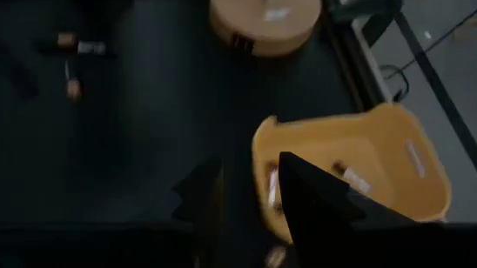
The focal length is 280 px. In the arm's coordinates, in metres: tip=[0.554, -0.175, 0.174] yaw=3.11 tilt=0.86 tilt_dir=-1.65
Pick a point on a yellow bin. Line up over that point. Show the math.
Yellow bin: at (393, 144)
Spot straight below the gripper: (223, 225)
Offset right in the image ~ 0.163 m
Offset up in the image ~ 0.069 m
Image right, in the arm's axes = (cos(yaw), sin(yaw)) = (cos(3.11), sin(3.11)) = (-1.000, 0.032)
Image up, in the arm's axes = (-sin(yaw), cos(yaw)) = (-0.032, -1.000)
Move = offset right * image right + offset up * image up = 0.163 * (-1.000, 0.032) + 0.069 * (-0.032, -1.000) = (-0.165, -0.064) m
Goal = tip + move = (0.554, -0.175) + (-0.165, -0.064) = (0.389, -0.239) m
Length of the move = sqrt((-0.165)**2 + (-0.064)**2) = 0.177 m
Lined up to begin with (within 0.02 m)? 0.177 >= 0.02, so no
